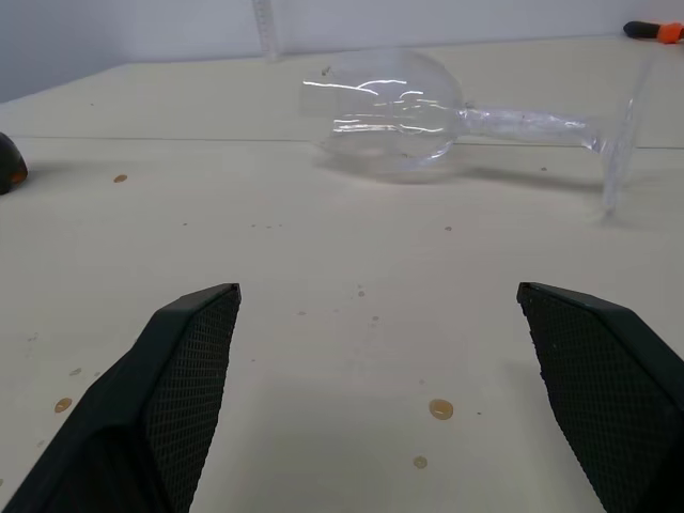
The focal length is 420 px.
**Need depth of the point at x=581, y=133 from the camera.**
21.0 cm.

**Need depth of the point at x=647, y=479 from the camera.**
6.1 cm.

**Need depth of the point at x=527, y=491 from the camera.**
10.3 cm.

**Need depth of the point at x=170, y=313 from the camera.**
7.5 cm.

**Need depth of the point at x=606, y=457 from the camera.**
7.0 cm.

